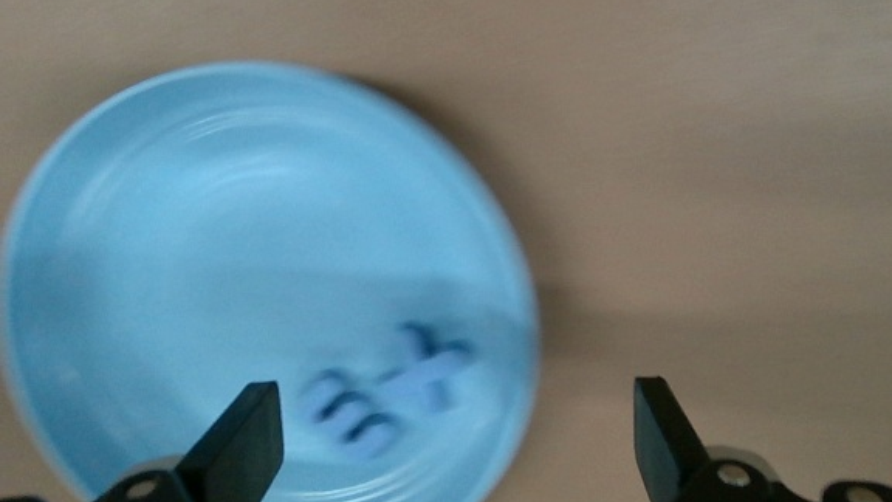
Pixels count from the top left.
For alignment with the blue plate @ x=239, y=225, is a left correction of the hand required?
Yes
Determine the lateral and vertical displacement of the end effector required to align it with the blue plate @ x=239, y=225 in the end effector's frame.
8.8 centimeters to the left; 3.1 centimeters up
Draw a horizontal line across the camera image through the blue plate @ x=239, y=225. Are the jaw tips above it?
No
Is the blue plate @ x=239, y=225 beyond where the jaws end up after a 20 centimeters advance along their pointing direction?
No
